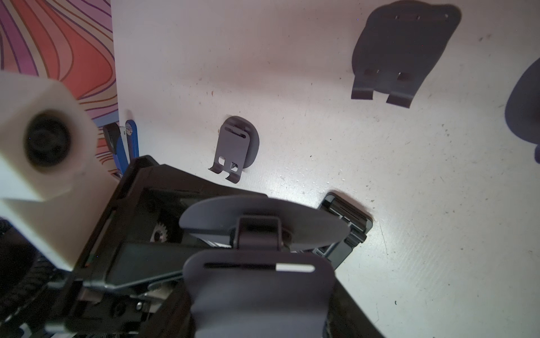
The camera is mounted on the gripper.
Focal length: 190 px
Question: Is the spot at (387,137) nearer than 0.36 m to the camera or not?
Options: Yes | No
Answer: Yes

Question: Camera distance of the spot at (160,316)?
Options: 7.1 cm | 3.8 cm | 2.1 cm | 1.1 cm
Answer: 7.1 cm

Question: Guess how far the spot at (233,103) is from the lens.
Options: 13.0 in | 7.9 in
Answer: 13.0 in

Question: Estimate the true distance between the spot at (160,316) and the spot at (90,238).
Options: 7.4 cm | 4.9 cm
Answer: 7.4 cm

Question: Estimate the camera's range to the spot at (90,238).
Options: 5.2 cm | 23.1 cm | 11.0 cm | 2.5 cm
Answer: 11.0 cm

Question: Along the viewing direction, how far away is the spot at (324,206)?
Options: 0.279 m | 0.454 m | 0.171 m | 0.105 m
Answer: 0.279 m

